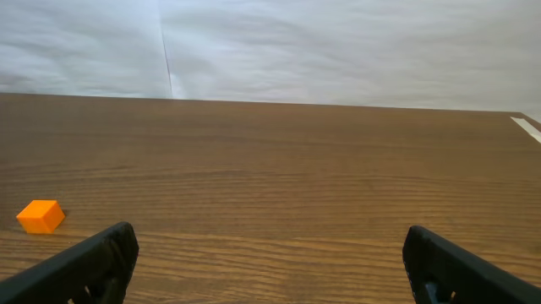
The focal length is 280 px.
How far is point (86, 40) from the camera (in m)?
0.56
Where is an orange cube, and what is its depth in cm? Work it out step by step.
Pixel: (40, 218)
Endpoints: (26, 231), (57, 203)
Span in the image = √((57 − 26)² + (231 − 203)²) = 42 px
Real span ≈ 4.3 cm
Depth = focal length × real span / span in the image = 280 × 4.3 / 42 = 28.7 cm
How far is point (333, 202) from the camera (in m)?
0.36
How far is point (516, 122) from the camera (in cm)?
58.9
